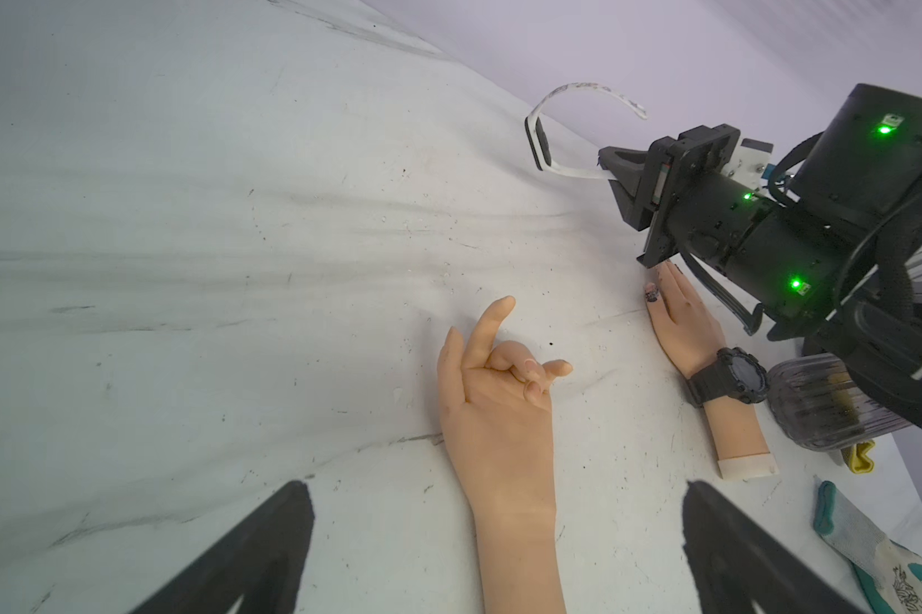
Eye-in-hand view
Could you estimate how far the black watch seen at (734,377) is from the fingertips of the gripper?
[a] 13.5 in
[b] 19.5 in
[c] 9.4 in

a

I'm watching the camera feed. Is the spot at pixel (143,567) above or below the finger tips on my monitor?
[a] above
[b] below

b

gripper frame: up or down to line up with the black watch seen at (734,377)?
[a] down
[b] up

a

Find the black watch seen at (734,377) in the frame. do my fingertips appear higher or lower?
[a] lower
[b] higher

a

